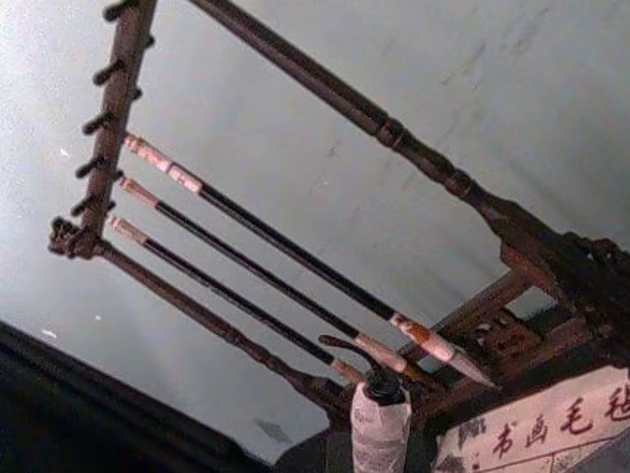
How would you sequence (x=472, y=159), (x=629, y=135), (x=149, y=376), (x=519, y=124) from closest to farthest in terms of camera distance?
(x=629, y=135) < (x=519, y=124) < (x=472, y=159) < (x=149, y=376)

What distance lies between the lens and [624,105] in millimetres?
328

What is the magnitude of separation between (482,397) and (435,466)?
7.1 centimetres

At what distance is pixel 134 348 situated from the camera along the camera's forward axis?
35.62 inches

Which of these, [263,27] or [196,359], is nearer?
[263,27]

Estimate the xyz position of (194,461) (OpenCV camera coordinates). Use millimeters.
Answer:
(-210, 395, 1003)

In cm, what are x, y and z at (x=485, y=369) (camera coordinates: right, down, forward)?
(10.5, 8.2, 34.9)

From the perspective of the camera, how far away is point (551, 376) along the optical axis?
1.287 ft

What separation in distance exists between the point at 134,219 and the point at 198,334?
21.8 cm

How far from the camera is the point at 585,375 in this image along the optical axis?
0.359 meters

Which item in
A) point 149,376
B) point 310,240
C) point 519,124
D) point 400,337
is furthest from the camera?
point 149,376

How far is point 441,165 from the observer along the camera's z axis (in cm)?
27.0

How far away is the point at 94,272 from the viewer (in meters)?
0.768

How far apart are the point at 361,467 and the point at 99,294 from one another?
732 mm

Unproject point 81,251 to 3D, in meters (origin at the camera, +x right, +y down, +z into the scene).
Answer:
(-0.181, 0.012, 0.460)

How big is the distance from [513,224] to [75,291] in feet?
2.348

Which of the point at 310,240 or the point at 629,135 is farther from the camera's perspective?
the point at 310,240

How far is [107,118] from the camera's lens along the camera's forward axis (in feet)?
1.101

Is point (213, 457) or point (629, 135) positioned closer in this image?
point (629, 135)

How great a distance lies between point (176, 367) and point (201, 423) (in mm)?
192

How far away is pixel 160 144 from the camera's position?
20.73 inches

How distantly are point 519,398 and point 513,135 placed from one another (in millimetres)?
191

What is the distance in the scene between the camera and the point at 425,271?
504mm
